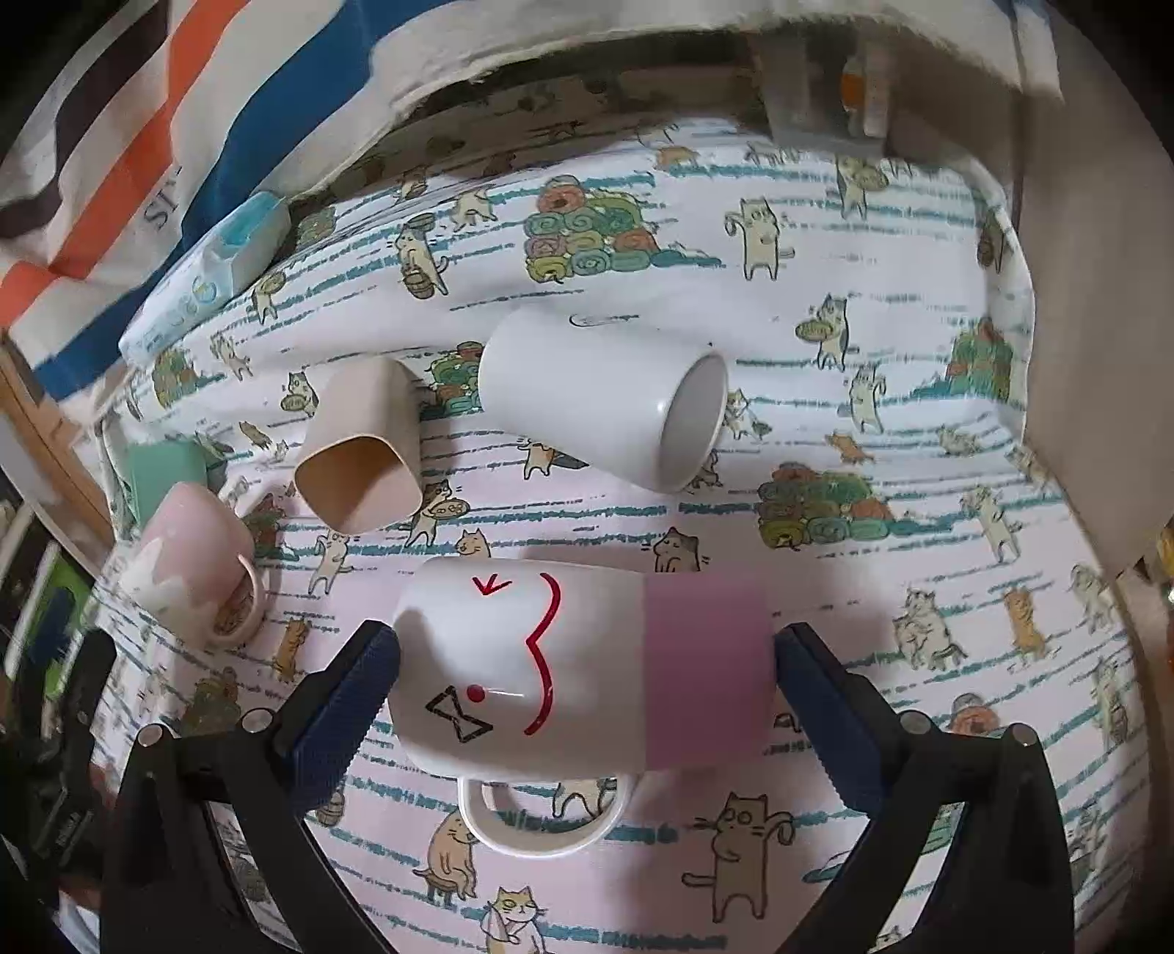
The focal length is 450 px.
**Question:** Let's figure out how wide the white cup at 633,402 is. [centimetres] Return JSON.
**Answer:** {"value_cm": 6.9}

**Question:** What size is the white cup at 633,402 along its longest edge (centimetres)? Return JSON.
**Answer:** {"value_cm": 13.0}

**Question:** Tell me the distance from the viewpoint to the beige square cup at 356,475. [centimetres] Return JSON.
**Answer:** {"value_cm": 27.3}

